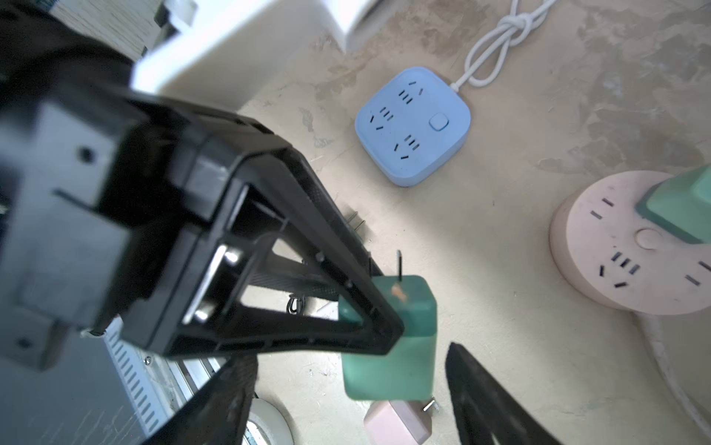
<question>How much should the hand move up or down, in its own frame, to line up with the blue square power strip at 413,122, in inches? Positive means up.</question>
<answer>2.3</answer>
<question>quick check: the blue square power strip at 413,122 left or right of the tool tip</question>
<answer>right</answer>
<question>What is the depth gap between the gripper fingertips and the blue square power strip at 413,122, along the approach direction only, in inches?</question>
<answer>8.0</answer>
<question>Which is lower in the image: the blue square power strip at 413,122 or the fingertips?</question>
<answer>the fingertips</answer>
